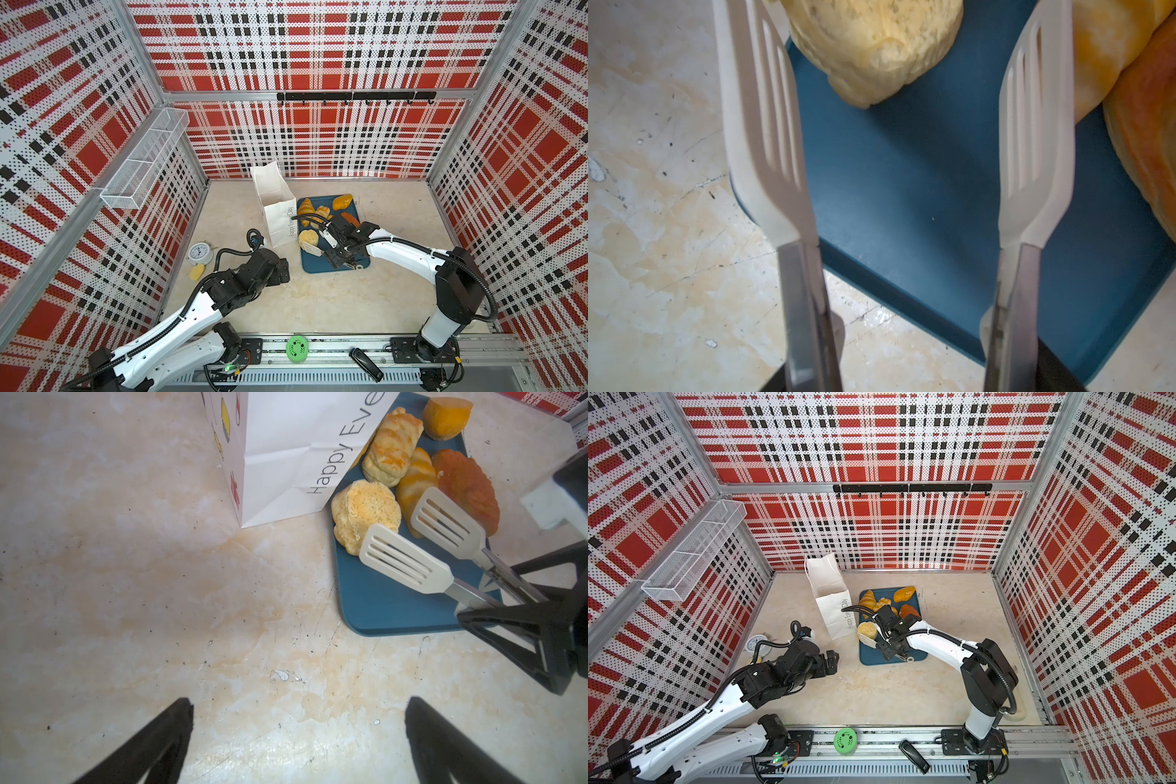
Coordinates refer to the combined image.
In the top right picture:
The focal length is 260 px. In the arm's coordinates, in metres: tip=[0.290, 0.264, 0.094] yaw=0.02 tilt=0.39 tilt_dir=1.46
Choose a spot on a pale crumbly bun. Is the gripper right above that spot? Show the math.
Pale crumbly bun: at (875, 25)
Where the gripper would land: (907, 265)
Error right in the picture ≈ -0.016 m
Error up in the picture ≈ 0.115 m
Picture right, in the arm's axes = (cos(yaw), sin(yaw)) = (cos(0.02), sin(0.02)) = (1.000, 0.020)
Picture up, in the arm's axes = (-sin(yaw), cos(yaw)) = (-0.020, 1.000)
Move = error right · picture right + error up · picture up = -0.016 · (1.000, 0.020) + 0.115 · (-0.020, 1.000) = (-0.018, 0.115) m
New position = tip + move = (0.290, 0.264) + (-0.018, 0.115) = (0.272, 0.379) m
Length of the move = √((-0.018)² + 0.115²) = 0.116 m
Lined up (within 0.02 m)? 0.116 ≥ 0.02, so no
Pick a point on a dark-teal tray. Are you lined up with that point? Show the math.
Dark-teal tray: at (903, 167)
Where the gripper would land: (907, 265)
Error right in the picture ≈ -0.003 m
Error up in the picture ≈ 0.059 m
Picture right, in the arm's axes = (cos(yaw), sin(yaw)) = (cos(0.02), sin(0.02)) = (1.000, 0.020)
Picture up, in the arm's axes = (-sin(yaw), cos(yaw)) = (-0.020, 1.000)
Move = error right · picture right + error up · picture up = -0.003 · (1.000, 0.020) + 0.059 · (-0.020, 1.000) = (-0.004, 0.059) m
New position = tip + move = (0.290, 0.264) + (-0.004, 0.059) = (0.286, 0.323) m
Length of the move = √((-0.004)² + 0.059²) = 0.059 m
Lined up (within 0.02 m)? 0.059 ≥ 0.02, so no
